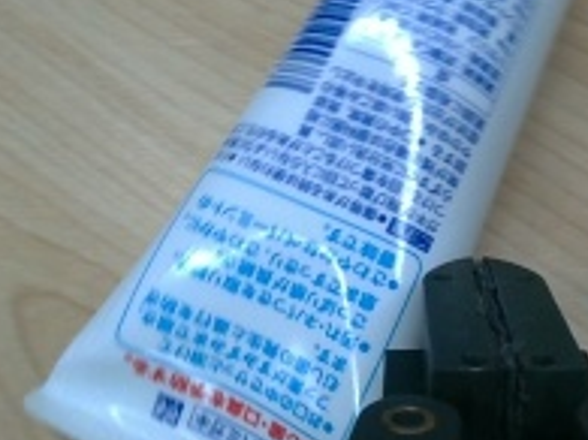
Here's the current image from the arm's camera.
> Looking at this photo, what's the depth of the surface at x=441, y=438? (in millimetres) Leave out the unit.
64
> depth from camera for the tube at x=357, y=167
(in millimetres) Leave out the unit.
106
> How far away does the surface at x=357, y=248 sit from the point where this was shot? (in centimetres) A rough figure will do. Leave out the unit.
10
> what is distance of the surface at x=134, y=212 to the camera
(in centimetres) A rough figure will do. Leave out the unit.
14
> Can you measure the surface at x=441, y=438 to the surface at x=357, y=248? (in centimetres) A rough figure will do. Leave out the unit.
4
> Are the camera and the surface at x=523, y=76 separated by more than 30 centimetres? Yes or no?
No
